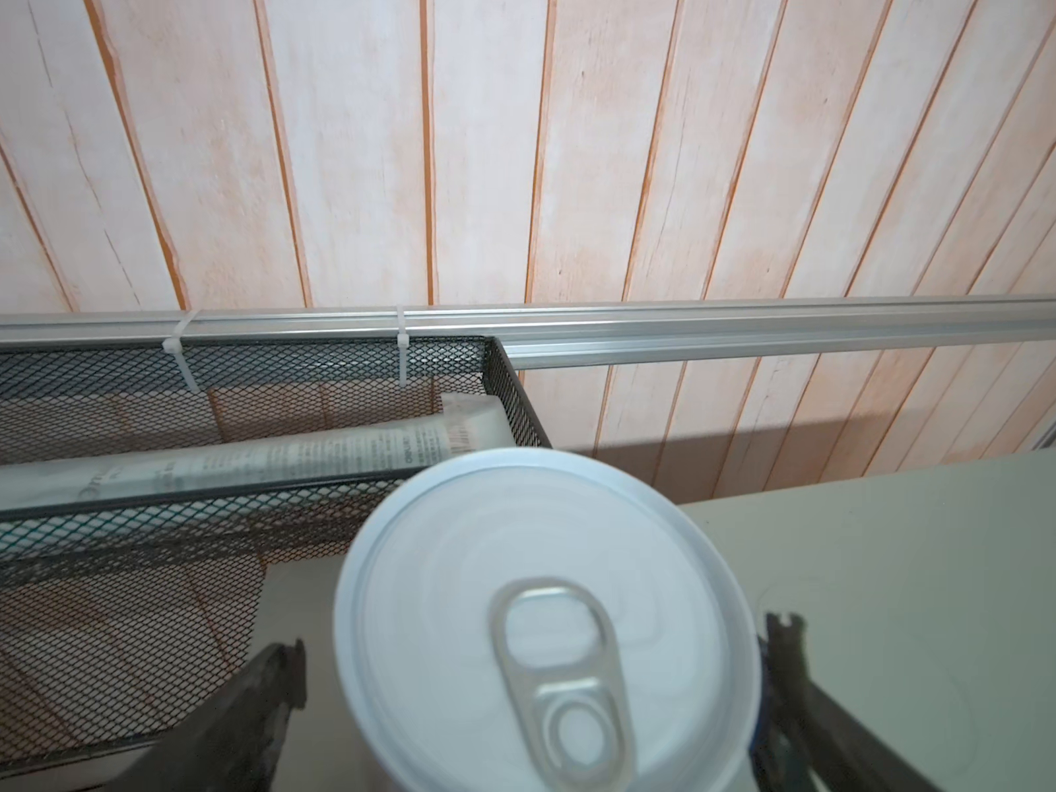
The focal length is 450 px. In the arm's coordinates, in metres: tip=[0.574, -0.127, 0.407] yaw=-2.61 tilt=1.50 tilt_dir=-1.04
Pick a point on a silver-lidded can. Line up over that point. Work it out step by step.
Silver-lidded can: at (548, 655)
Spot straight below the gripper: (507, 665)
Error right in the picture ≈ 0.006 m
Error up in the picture ≈ -0.011 m (measured in the arm's xy plane; from this camera angle, the point appears above the landing spot)
Picture right, in the arm's axes = (cos(yaw), sin(yaw)) = (cos(-2.61), sin(-2.61)) = (-0.862, -0.507)
Picture up, in the arm's axes = (-sin(yaw), cos(yaw)) = (0.507, -0.862)
Move = error right × picture right + error up × picture up = 0.006 × (-0.862, -0.507) + (-0.011) × (0.507, -0.862) = (-0.011, 0.006) m
New position = tip + move = (0.574, -0.127) + (-0.011, 0.006) = (0.563, -0.121) m
Distance to move = √((-0.011)² + 0.006²) = 0.013 m
Lined up to begin with (within 0.02 m)? 0.013 < 0.02, so yes
